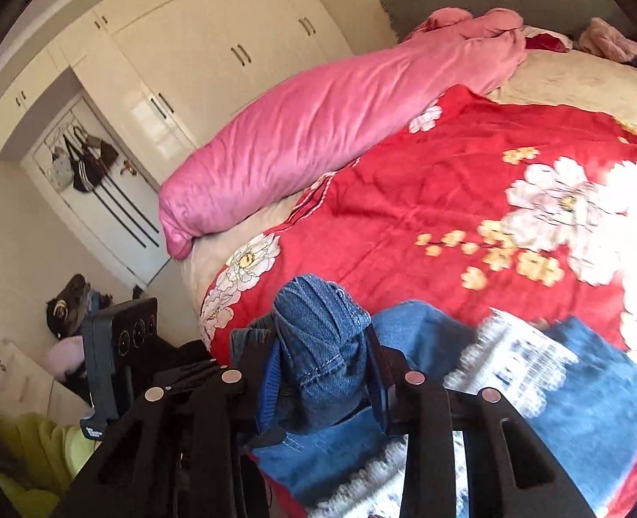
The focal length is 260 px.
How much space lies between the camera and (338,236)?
1.152 ft

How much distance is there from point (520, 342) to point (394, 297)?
13.1cm

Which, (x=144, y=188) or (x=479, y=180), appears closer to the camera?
(x=479, y=180)

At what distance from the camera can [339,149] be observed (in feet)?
1.56

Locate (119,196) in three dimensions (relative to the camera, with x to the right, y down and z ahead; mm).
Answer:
(-1983, -629, 1998)

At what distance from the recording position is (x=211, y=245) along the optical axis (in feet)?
1.86

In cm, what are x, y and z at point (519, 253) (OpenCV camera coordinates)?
(17.8, -0.6, 18.2)

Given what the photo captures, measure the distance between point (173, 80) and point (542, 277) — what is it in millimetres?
2315

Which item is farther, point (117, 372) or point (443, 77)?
point (443, 77)

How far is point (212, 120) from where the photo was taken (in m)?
1.79

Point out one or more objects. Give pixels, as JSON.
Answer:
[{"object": "lace-trimmed garment", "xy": [513, 349]}]

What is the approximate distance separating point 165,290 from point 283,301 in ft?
8.33

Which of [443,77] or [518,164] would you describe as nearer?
[518,164]

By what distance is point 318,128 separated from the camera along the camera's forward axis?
1.493ft

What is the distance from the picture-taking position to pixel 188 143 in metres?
1.76

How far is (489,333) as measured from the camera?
0.428ft

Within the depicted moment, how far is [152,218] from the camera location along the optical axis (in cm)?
230.7

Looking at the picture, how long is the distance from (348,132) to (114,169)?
2.54 metres
